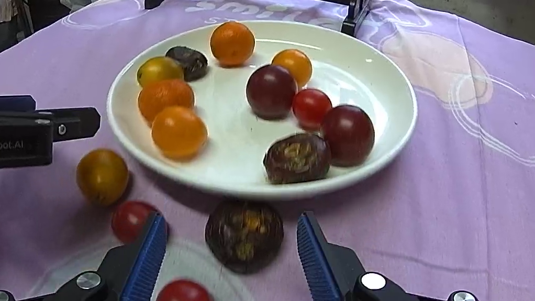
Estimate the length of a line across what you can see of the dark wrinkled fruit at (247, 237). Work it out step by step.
Real size ≈ 4.3 cm
Edge pixels: (204, 233), (283, 241)
Apparent size = √((283 − 204)² + (241 − 233)²) = 79 px
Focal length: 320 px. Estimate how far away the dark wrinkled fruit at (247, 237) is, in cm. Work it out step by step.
Depth = focal length × real size ÷ apparent size = 320 × 4.3 ÷ 79 = 17.4 cm
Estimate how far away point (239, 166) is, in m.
0.220
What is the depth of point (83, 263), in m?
0.175
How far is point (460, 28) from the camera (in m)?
0.388
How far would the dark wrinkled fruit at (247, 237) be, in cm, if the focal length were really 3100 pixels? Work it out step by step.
Depth = focal length × real size ÷ apparent size = 3100 × 4.3 ÷ 79 = 168.7 cm
